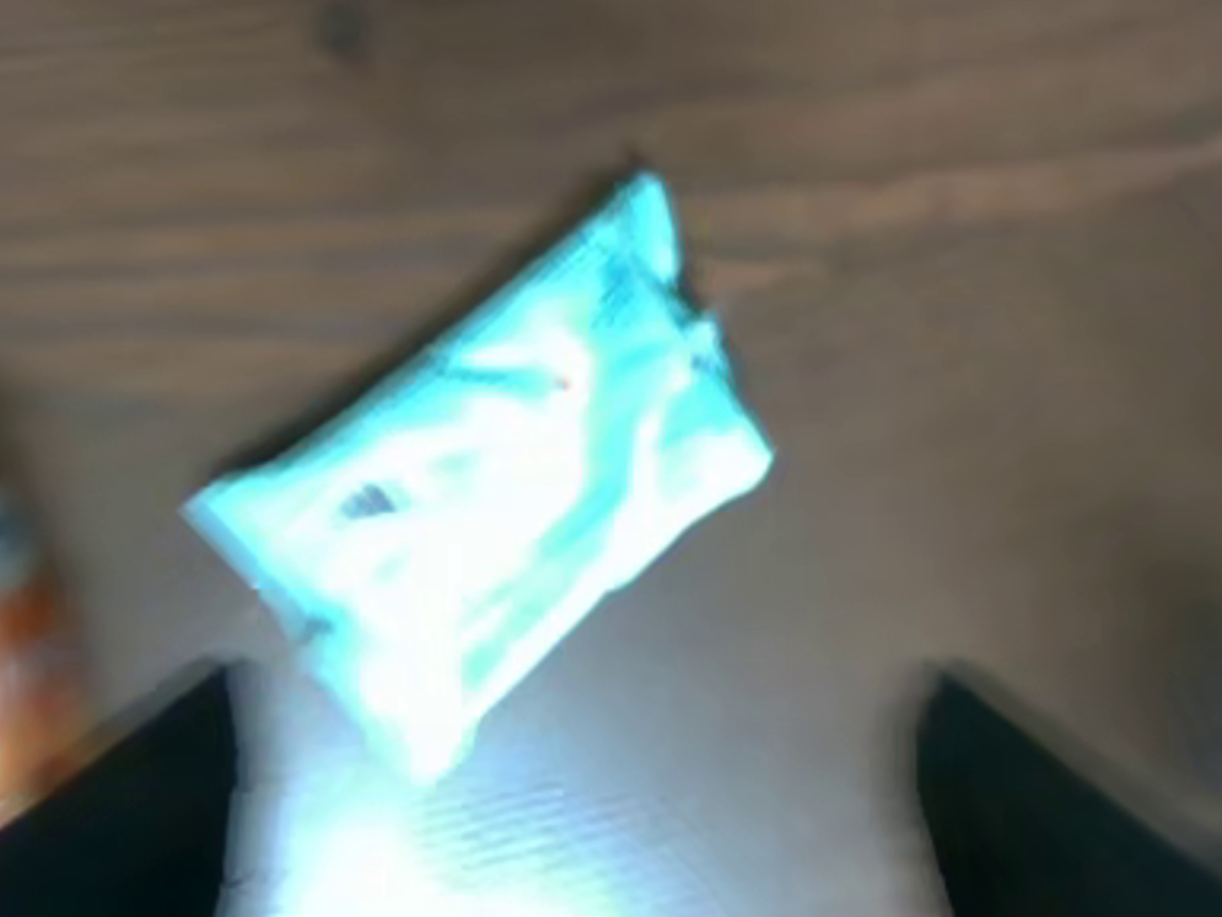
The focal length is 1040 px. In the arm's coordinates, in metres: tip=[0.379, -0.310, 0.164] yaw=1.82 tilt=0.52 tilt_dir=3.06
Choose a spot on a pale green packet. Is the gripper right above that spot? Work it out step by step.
Pale green packet: at (482, 501)
Going straight down, the gripper lands at: (448, 514)
Gap right in the picture ≈ 0.007 m
Gap up in the picture ≈ 0.003 m
Picture right, in the arm's axes = (cos(yaw), sin(yaw)) = (cos(1.82), sin(1.82)) = (-0.247, 0.969)
Picture up, in the arm's axes = (-sin(yaw), cos(yaw)) = (-0.969, -0.247)
Move = gap right × picture right + gap up × picture up = 0.007 × (-0.247, 0.969) + 0.003 × (-0.969, -0.247) = (-0.005, 0.006) m
New position = tip + move = (0.379, -0.310) + (-0.005, 0.006) = (0.374, -0.304) m
Length of the move = √((-0.005)² + 0.006²) = 0.008 m
Lined up (within 0.02 m)? 0.008 < 0.02, so yes
